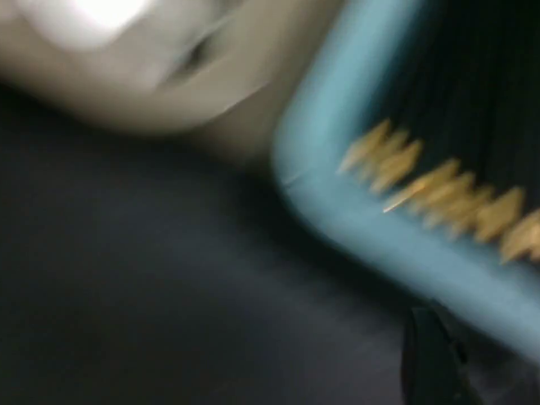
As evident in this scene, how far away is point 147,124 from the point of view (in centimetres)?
23.8

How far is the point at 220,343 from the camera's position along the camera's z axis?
0.24 metres

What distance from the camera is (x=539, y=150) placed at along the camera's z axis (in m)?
0.28

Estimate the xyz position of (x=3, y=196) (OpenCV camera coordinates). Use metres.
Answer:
(-0.113, -0.003, 0.227)

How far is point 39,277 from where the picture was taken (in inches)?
8.87

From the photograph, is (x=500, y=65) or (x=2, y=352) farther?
(x=500, y=65)

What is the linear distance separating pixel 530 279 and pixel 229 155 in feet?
0.56

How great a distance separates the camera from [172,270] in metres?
0.24

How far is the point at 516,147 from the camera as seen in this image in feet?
0.90

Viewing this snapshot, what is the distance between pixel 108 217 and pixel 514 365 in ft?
0.70

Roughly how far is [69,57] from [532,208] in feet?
0.80

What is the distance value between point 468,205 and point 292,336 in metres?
0.11

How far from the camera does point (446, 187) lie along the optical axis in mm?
260

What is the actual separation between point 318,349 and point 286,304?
0.03 meters

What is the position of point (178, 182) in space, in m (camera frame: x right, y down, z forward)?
(-0.042, -0.009, 0.240)

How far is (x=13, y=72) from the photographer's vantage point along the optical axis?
9.01 inches

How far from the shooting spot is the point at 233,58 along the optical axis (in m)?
0.25

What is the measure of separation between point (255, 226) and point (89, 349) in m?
0.09

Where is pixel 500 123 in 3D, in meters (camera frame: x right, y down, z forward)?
(0.126, -0.043, 0.272)
